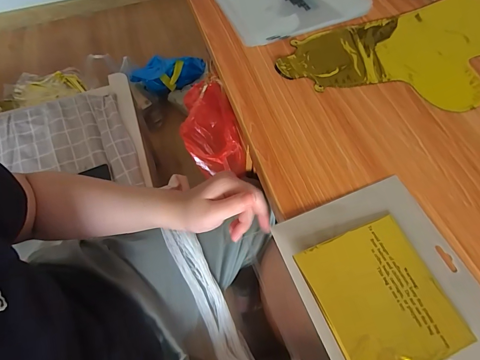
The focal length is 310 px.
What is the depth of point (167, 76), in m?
1.204
